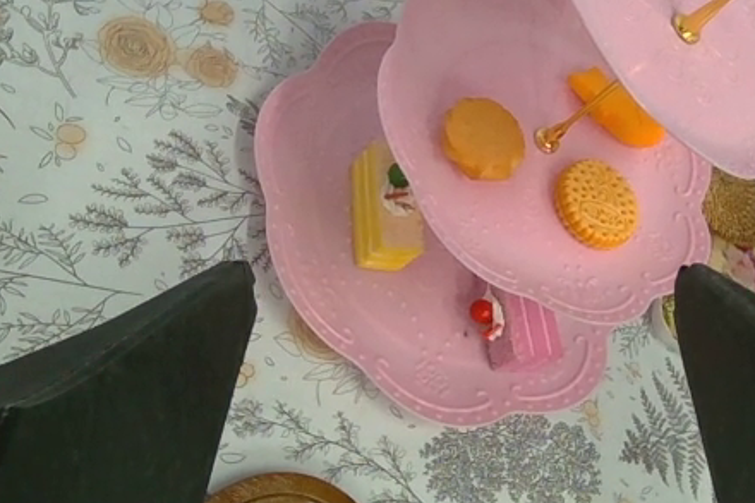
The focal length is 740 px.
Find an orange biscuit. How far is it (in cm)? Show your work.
Location: (484, 145)
Endpoints: (443, 139), (522, 139)
Apparent size = 522 − 443 = 79 px
Real size ≈ 3.9 cm
Depth = focal length × real size / apparent size = 740 × 3.9 / 79 = 36.5 cm
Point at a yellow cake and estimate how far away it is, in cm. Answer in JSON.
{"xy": [383, 208], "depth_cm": 39.6}
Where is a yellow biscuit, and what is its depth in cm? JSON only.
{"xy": [596, 201], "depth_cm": 36.9}
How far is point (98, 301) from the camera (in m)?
0.335
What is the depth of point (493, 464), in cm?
40.6
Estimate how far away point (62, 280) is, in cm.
33.1
